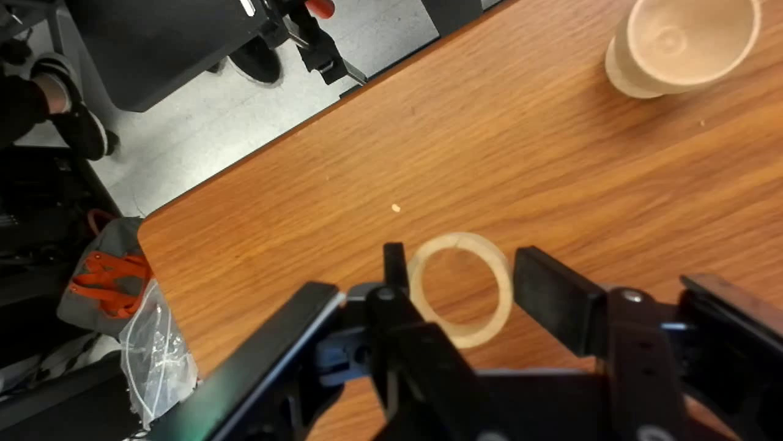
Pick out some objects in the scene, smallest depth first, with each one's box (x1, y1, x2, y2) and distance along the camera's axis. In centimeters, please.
- beige plastic cup: [605, 0, 761, 99], 18.9 cm
- clear plastic bag: [119, 279, 198, 429], 83.7 cm
- black shoe: [228, 36, 281, 86], 98.8 cm
- gray orange bag: [57, 217, 152, 337], 100.2 cm
- black shoe: [30, 54, 119, 160], 104.9 cm

